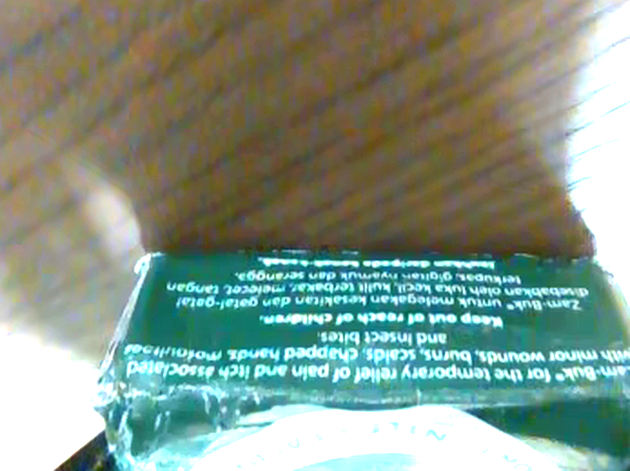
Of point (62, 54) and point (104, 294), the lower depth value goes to point (62, 54).
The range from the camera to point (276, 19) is 6.4 centimeters.
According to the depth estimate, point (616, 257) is 8.0 centimeters from the camera.
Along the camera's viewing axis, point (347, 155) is 7.3 centimeters out.
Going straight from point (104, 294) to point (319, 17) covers 5.1 centimeters.
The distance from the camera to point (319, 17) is 6.4 centimeters.
